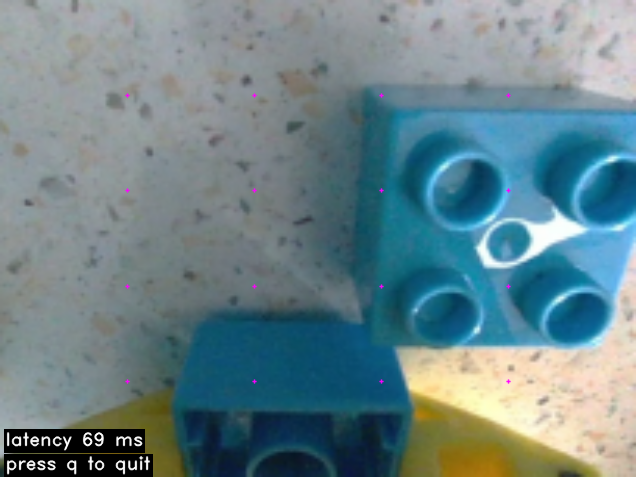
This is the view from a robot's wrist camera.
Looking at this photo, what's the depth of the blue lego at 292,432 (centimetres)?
7.3 cm
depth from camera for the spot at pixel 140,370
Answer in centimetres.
8.9 cm
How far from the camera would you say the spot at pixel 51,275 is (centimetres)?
8.0 cm
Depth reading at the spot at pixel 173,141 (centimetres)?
7.2 cm
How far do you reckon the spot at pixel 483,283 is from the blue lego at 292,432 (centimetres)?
3.6 cm
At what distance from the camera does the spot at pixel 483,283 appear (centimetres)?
6.2 cm
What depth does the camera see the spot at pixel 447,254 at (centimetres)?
6.0 cm
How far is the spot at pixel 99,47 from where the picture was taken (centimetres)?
6.6 cm
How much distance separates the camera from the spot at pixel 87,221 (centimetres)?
7.6 cm
